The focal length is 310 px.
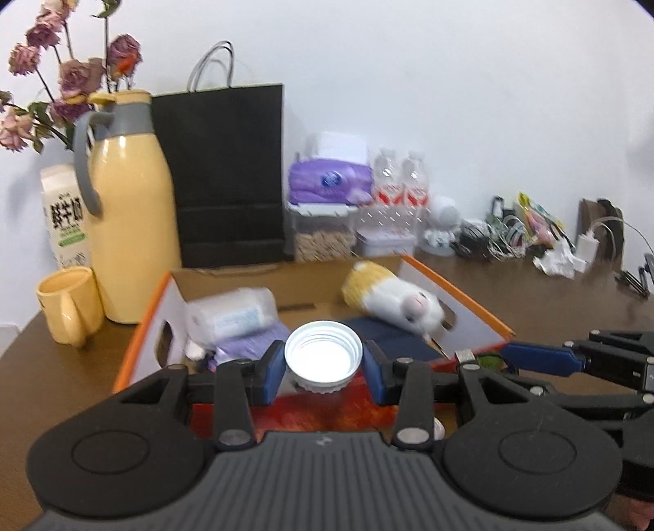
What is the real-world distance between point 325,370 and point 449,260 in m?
0.57

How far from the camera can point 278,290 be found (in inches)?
15.84

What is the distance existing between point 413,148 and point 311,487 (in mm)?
683

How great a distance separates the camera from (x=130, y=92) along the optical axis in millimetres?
279

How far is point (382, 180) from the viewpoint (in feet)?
1.97

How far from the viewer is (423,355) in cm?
26.7

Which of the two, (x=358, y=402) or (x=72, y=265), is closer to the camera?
(x=358, y=402)

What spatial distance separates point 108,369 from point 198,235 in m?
0.28

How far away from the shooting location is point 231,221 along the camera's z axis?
488 millimetres

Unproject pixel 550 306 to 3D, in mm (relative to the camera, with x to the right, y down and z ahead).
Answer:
(399, 58, 431)

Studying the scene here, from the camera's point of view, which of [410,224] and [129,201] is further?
[410,224]

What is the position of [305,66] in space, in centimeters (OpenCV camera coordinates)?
(-3.9, -40.9, 50.4)

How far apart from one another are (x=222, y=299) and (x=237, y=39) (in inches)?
20.14

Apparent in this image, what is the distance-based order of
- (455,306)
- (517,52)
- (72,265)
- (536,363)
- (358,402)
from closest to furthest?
(536,363)
(358,402)
(455,306)
(72,265)
(517,52)

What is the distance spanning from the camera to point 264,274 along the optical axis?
387 mm

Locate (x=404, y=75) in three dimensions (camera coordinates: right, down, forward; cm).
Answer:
(17.1, -42.9, 54.6)

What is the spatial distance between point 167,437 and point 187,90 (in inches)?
24.26

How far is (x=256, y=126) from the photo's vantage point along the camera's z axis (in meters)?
0.44

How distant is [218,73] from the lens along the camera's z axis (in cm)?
47.2

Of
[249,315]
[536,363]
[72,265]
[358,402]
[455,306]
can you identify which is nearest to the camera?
[536,363]

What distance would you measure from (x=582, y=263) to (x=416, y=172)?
1.670 ft

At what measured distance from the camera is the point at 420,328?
0.30m

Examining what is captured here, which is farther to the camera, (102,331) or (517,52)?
(517,52)
